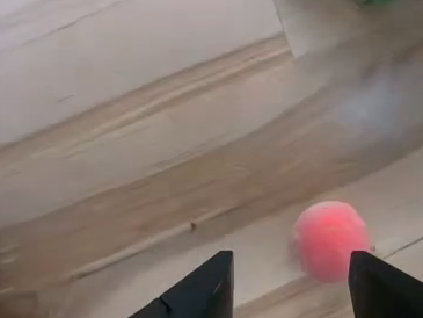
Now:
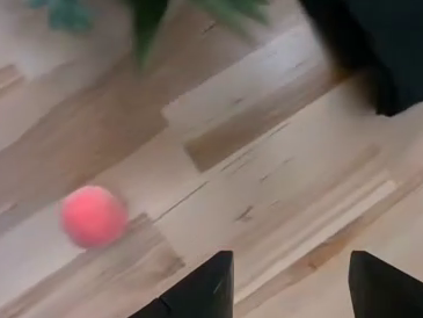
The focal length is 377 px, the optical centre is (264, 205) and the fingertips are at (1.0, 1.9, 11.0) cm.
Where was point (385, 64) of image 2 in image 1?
out of view
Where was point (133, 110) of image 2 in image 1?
[398, 116]
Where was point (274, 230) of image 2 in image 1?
out of view
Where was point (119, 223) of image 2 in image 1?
[350, 253]
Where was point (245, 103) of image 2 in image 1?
out of view
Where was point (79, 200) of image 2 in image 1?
[319, 212]
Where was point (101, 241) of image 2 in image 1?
[328, 270]
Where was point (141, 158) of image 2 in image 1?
[391, 177]
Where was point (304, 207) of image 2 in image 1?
out of view
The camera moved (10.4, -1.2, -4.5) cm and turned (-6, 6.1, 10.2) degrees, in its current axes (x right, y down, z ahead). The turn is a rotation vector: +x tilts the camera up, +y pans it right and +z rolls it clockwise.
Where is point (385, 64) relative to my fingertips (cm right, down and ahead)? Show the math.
Match in image 1: out of view, so can't triangulate
Estimated depth ~ 22.7 cm
Right of the camera = (x - centre x) * depth / focal length = (385 - 264) * 22.7 / 377 = 7.3 cm
Down from the camera = (y - centre y) * depth / focal length = (64 - 205) * 22.7 / 377 = -8.5 cm
From the fingertips = (right, down, depth) - fingertips = (7.3, -8.5, 22.7) - (1.0, 1.9, 11.0) = (6.3, -10.4, 11.7) cm
Between the fingers? no
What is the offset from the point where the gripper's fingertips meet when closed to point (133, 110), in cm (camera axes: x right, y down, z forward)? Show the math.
Match in image 1: (398, 116)
Lens distortion: small
Corrected for the turn = (398, 116) rotated by (6, -6.1, -10.2) degrees = (337, 57)
Disparity in x = 337 - 133 = 204 px
Pixels from centre = 337 - 264 = 73 px
Depth = (focal length * move right - pixels from centre * move ahead) / disparity = (377 * 10.4 - 73 * (-4.5)) / 204 = (3920.8 - (-328.5)) / 204 = 4249.3 / 204 = 20.8 cm
Right of the camera = (x - centre x) * depth / focal length = (133 - 264) * 20.8 / 377 = -7.2 cm
Down from the camera = (y - centre y) * depth / focal length = (110 - 205) * 20.8 / 377 = -5.2 cm
From the fingertips = (right, down, depth) - fingertips = (-7.2, -5.2, 20.8) - (1.0, 1.9, 11.0) = (-8.2, -7.1, 9.8) cm
Between the fingers? no
